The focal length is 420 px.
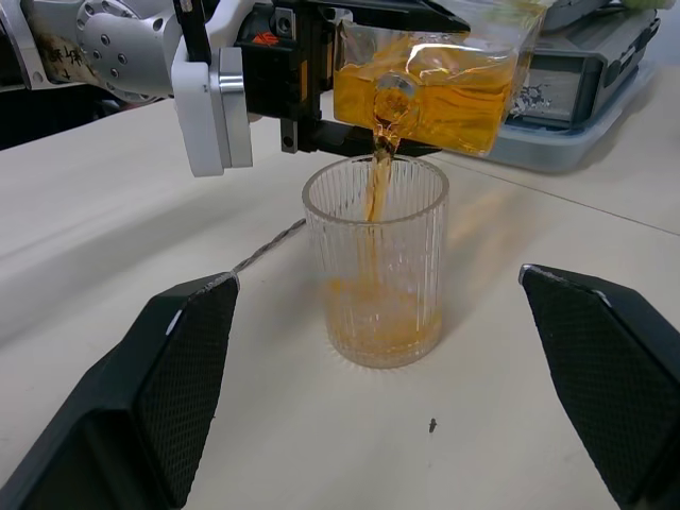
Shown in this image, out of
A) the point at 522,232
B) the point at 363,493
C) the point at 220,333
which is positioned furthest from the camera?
the point at 522,232

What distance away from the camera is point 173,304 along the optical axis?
0.242ft

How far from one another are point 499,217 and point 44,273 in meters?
0.355

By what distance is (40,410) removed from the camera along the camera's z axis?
0.716ft

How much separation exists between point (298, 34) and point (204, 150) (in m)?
0.070

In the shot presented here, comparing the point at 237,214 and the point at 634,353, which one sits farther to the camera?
the point at 237,214

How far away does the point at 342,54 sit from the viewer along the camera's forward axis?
0.683ft

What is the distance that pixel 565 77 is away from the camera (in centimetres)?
34.4

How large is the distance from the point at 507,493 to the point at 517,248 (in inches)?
6.67

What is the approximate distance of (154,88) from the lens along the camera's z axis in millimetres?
227

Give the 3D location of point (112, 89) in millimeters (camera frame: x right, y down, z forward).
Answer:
(-135, -95, 243)

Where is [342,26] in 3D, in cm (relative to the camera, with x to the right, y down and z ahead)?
(0.1, -11.0, 20.2)

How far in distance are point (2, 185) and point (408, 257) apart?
0.486m

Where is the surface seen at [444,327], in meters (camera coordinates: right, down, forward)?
(0.060, 0.045, 0.241)

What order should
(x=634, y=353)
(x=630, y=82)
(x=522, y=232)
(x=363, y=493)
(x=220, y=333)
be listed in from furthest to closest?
1. (x=630, y=82)
2. (x=522, y=232)
3. (x=363, y=493)
4. (x=220, y=333)
5. (x=634, y=353)

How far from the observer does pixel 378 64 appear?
0.200 meters

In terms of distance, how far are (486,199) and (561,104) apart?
0.357ft

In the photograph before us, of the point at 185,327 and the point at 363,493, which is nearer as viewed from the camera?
the point at 185,327

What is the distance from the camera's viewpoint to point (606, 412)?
0.072 meters

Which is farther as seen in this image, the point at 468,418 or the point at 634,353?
the point at 468,418

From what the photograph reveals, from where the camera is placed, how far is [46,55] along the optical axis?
0.232 meters

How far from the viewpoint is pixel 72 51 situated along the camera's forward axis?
22.9 cm

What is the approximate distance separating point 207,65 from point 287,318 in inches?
5.82
